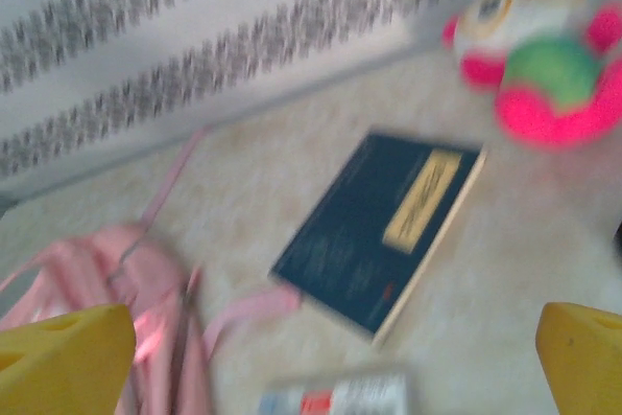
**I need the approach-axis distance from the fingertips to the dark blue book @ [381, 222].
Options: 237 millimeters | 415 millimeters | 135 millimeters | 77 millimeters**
237 millimeters

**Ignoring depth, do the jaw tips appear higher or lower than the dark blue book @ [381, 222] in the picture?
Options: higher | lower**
lower

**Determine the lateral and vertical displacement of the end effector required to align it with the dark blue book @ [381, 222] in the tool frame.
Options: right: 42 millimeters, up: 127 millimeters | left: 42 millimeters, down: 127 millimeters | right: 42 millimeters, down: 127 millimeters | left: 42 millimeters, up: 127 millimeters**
right: 42 millimeters, down: 127 millimeters

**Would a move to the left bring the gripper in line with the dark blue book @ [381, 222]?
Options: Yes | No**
No

